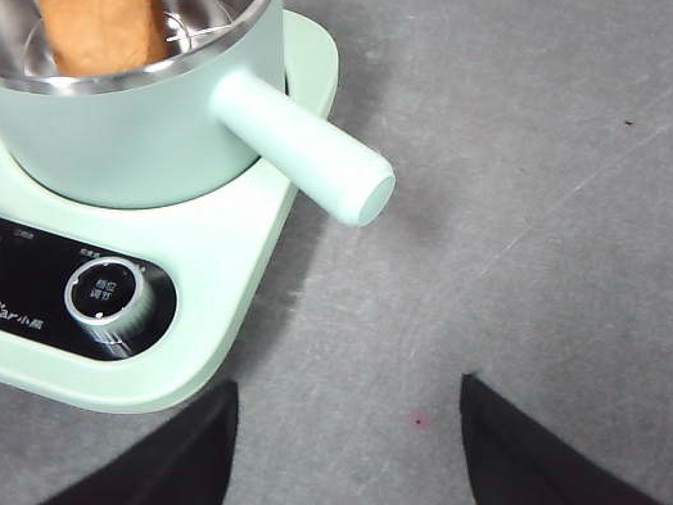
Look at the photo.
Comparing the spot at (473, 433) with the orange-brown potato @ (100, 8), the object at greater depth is the orange-brown potato @ (100, 8).
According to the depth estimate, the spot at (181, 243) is 28.7 centimeters from the camera.
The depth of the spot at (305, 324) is 32.9 centimeters.
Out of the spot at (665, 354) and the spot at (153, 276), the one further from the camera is the spot at (665, 354).
